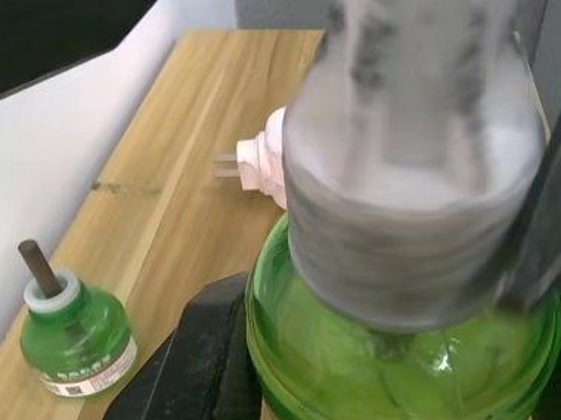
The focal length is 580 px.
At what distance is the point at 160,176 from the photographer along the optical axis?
366 mm

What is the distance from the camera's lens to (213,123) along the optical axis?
40.9 centimetres

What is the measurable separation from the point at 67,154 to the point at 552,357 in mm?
335

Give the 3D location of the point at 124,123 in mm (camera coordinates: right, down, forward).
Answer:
(-109, -61, 428)

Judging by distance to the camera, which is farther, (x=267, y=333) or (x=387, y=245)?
(x=267, y=333)

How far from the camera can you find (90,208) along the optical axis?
1.144 feet

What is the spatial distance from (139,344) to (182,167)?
0.134m

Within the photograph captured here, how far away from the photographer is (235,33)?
517 mm

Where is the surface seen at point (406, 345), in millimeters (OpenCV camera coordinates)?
(14, 15, 63)

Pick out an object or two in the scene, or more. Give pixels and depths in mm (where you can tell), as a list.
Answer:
- white cap (412,84)
- capped bottle (403,395): 62 mm
- heater (257,161): 332 mm

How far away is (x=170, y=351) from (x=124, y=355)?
0.205 meters

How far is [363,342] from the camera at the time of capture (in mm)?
64

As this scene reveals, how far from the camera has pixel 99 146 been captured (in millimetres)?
394

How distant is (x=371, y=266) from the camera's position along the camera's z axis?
5.4 centimetres

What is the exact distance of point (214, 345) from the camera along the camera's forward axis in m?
0.070

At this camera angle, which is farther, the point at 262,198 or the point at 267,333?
the point at 262,198

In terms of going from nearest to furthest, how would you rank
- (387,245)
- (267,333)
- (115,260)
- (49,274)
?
(387,245) → (267,333) → (49,274) → (115,260)
